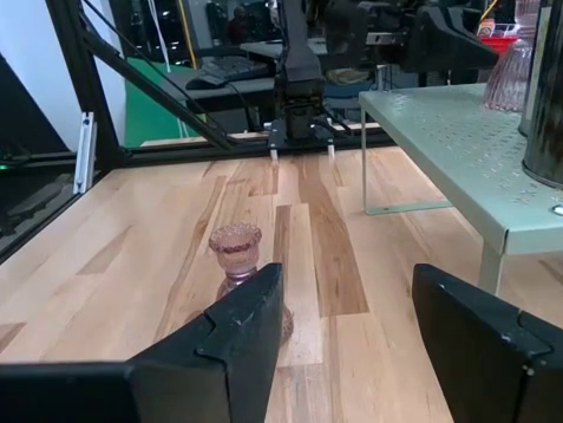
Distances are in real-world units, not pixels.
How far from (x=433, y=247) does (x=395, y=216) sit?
80 millimetres

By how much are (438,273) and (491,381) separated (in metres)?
0.032

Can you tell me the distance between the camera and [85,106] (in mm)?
704

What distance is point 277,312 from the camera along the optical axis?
0.308 ft

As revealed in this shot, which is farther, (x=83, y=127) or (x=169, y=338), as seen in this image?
(x=83, y=127)

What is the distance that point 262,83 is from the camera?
1163 mm

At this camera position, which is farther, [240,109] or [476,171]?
[240,109]

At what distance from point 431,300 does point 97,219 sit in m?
0.559

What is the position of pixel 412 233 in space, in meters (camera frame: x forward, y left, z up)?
(0.433, -0.153, -0.025)

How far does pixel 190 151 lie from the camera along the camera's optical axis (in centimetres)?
76.1

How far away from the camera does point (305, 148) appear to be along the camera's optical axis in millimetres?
721

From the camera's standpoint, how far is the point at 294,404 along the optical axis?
10.09 inches

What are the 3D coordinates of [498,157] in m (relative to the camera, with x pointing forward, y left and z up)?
(0.205, -0.123, 0.030)

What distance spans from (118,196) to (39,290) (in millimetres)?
239

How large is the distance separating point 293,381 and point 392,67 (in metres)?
0.326

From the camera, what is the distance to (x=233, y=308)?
0.253ft

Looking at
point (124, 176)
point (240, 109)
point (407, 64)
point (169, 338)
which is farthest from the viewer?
point (240, 109)

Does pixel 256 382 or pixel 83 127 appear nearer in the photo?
pixel 256 382

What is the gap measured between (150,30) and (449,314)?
3992 mm

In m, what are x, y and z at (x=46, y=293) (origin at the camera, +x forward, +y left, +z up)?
(0.412, 0.238, -0.084)

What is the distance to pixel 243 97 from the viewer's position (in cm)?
112.2

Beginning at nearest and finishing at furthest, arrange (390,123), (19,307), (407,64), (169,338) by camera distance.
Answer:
(169,338) → (390,123) → (407,64) → (19,307)

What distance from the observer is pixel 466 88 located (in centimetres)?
38.9
